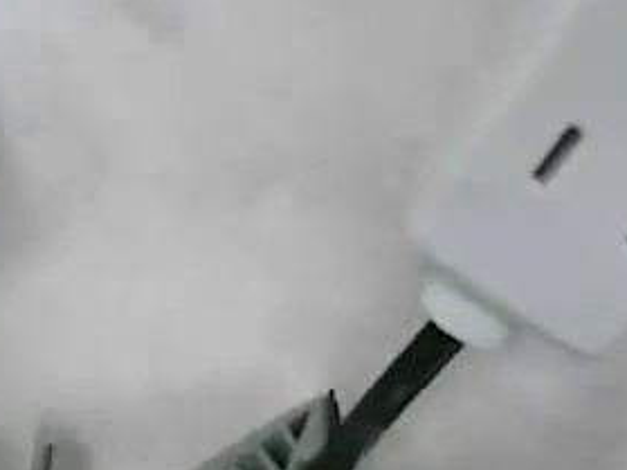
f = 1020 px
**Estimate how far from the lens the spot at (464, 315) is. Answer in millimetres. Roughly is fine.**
121 millimetres

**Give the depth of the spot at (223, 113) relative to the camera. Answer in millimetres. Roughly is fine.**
112 millimetres

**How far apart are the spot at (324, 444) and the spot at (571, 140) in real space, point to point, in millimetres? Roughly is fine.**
45 millimetres

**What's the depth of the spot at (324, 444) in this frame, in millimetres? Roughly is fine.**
121 millimetres

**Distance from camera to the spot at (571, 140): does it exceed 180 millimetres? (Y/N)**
N

